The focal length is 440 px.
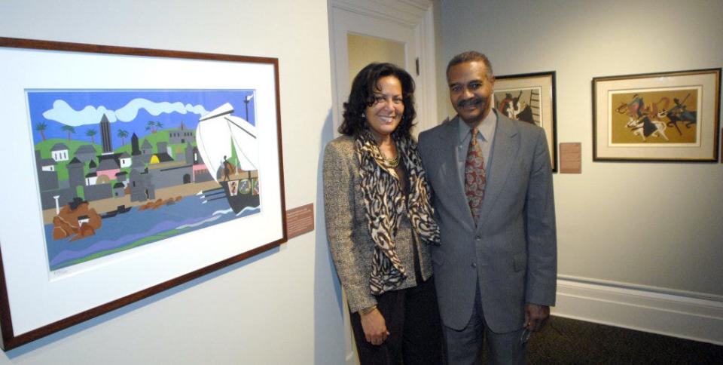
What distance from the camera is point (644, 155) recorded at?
277 cm

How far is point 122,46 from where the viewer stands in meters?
0.98

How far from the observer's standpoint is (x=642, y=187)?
2812 millimetres

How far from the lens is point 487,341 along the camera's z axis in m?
1.81

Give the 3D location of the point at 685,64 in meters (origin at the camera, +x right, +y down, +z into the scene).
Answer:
(1.90, -0.69, 2.61)

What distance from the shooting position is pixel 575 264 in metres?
3.09

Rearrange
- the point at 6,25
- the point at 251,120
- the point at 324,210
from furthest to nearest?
the point at 324,210 > the point at 251,120 > the point at 6,25

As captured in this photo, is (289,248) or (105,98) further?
(289,248)

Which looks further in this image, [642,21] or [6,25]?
[642,21]

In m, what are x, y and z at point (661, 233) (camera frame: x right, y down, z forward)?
(1.89, 0.32, 2.79)

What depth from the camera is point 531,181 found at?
1.71 metres

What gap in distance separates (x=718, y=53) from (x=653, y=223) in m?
1.05

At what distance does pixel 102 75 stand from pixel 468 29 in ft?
9.19

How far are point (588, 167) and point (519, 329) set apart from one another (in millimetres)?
1644

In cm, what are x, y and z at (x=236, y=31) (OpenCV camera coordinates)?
(-36, -43, 128)

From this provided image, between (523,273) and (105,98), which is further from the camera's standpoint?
(523,273)

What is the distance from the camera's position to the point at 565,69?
2.95 metres

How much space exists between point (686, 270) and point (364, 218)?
92.6 inches

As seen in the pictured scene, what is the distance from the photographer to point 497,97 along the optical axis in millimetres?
3176

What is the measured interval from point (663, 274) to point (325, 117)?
2.49 m

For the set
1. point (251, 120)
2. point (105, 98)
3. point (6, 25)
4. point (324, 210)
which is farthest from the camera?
point (324, 210)

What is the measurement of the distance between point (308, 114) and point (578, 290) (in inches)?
97.1

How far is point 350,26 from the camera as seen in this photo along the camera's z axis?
227cm
